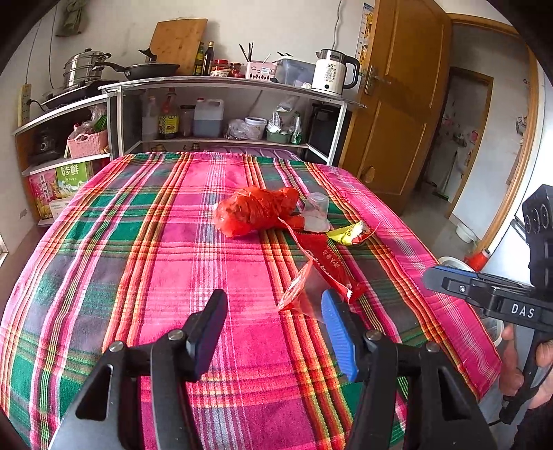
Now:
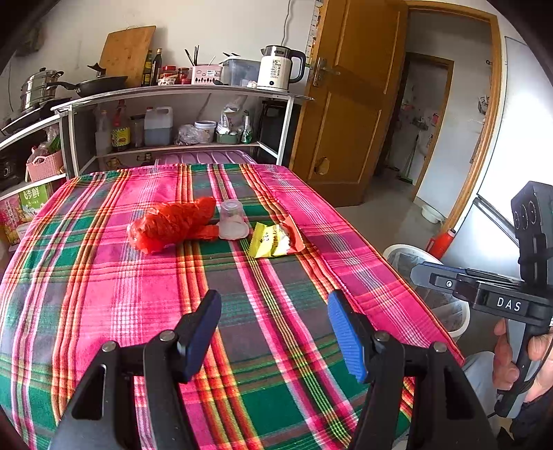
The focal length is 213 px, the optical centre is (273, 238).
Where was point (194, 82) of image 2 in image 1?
[249, 78]
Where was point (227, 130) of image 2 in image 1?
[278, 129]
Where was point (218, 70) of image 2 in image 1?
[273, 69]
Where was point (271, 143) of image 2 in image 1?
[320, 147]
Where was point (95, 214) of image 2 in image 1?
[158, 191]
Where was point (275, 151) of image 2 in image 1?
[325, 155]
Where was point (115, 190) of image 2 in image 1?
[177, 171]
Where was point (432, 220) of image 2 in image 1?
[465, 239]
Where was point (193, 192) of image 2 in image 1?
[264, 183]
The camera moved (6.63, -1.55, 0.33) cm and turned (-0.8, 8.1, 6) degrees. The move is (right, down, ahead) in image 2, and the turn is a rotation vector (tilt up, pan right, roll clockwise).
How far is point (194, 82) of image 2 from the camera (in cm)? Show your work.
Same point in image 1: (249, 78)
Lens distortion: too large to triangulate
Depth by eye ≈ 75.5 cm
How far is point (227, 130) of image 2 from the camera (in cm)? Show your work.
Same point in image 1: (278, 129)
Lens distortion: too large to triangulate
Depth by eye ≈ 106.0 cm
